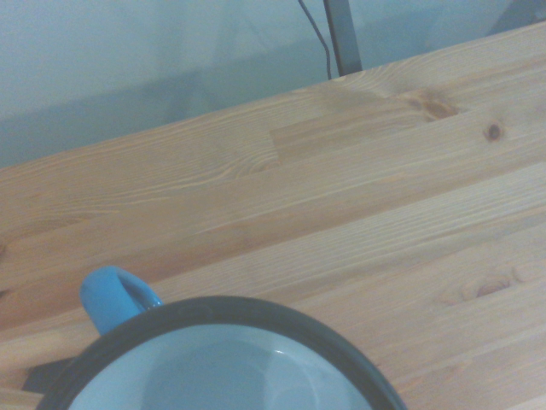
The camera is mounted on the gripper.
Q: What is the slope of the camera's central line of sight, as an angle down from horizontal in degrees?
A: 65°
